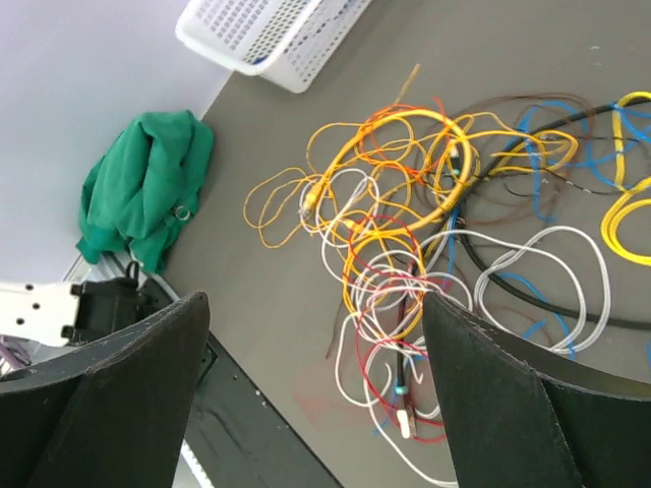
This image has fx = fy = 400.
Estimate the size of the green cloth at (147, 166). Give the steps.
True size ≈ 22.2 cm
Opposite edges: (128, 248), (160, 113)
Apparent size = √((160 − 128)² + (248 − 113)²) = 139 px
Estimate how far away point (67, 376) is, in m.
0.072
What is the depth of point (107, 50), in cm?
61.5
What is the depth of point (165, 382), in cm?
10.6
